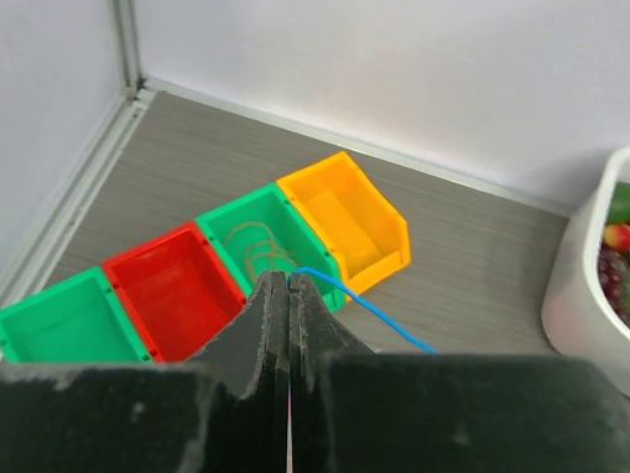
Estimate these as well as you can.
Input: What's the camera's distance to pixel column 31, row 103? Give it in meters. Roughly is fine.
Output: That's 0.57 meters.
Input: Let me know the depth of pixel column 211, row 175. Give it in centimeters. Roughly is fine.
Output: I'd estimate 73 centimeters.
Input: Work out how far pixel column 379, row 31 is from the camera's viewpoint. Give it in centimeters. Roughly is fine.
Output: 66 centimeters, roughly.
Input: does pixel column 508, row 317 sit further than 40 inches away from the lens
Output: no
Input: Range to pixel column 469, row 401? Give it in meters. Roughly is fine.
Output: 0.03 meters or so.
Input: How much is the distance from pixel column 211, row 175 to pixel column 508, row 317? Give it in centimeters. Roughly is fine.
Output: Estimated: 48 centimeters.
